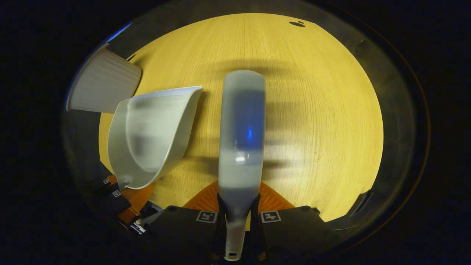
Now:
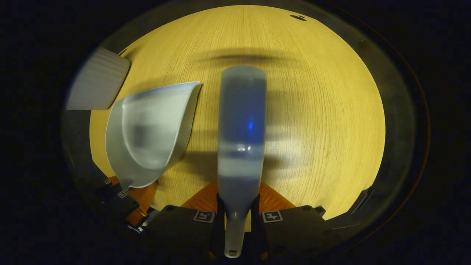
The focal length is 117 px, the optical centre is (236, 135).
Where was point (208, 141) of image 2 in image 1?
[211, 144]
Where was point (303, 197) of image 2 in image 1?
[296, 198]
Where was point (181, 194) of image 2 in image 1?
[184, 194]
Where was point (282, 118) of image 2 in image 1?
[275, 125]
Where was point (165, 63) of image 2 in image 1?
[174, 74]
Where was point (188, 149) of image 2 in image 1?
[194, 151]
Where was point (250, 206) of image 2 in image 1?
on the gripper
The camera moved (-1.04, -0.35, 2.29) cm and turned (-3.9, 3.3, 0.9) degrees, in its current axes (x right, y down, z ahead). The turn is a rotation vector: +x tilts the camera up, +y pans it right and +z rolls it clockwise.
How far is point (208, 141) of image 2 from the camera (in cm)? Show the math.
Match in image 1: (211, 144)
Lens distortion: small
With the camera's turn undone = (211, 144) rotated by (3.9, -3.3, -0.9) degrees = (204, 137)
Disparity in x = 204 - 208 = -4 px, too small to triangulate
Estimated depth ≈ 13.7 cm
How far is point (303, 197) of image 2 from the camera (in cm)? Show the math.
Match in image 1: (296, 198)
Lens distortion: too large to triangulate
Estimated depth ≈ 12.6 cm
